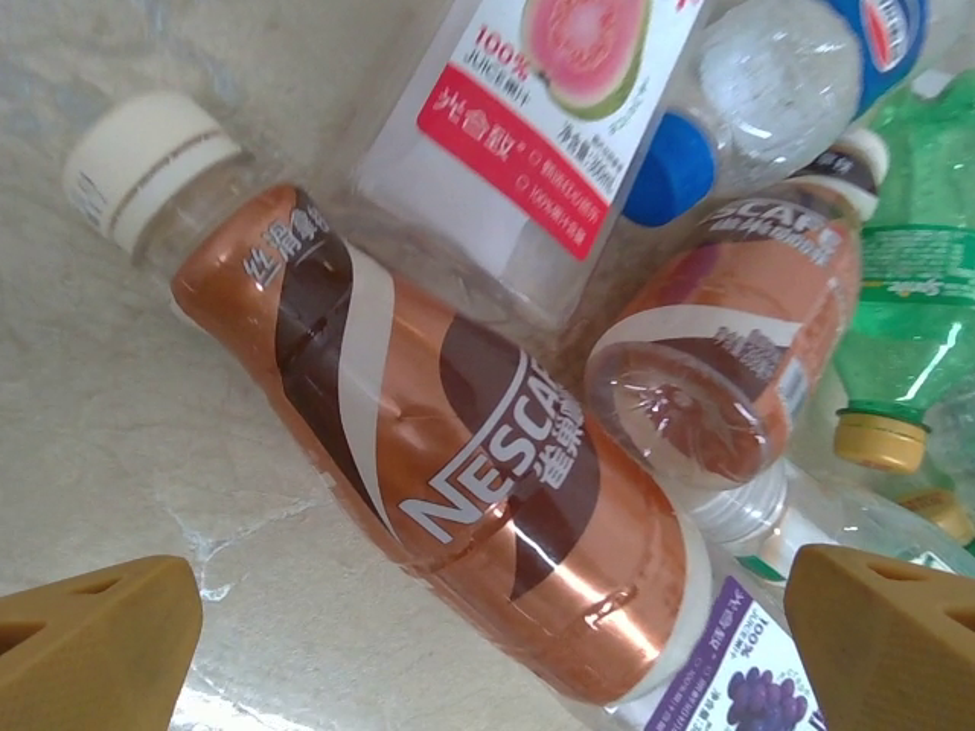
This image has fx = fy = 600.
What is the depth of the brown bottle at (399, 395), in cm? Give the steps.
True size ≈ 16.0 cm
Endpoints: (115, 111), (675, 671)
Apparent size = √((675 - 115)² + (671 - 111)²) = 792 px
Depth = focal length · true size / apparent size = 600 · 16.0 / 792 = 12.1 cm
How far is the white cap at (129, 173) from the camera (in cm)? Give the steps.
True size ≈ 3.0 cm
Endpoints: (85, 215), (200, 108)
Apparent size = √((200 - 85)² + (215 - 108)²) = 157 px
Depth = focal length · true size / apparent size = 600 · 3.0 / 157 = 11.5 cm
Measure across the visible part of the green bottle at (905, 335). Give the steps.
True size ≈ 15.8 cm
Endpoints: (903, 472), (910, 90)
Apparent size = √((910 - 903)² + (472 - 90)²) = 382 px
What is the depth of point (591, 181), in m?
0.141
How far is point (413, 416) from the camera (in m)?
0.113
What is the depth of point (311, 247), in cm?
11.6
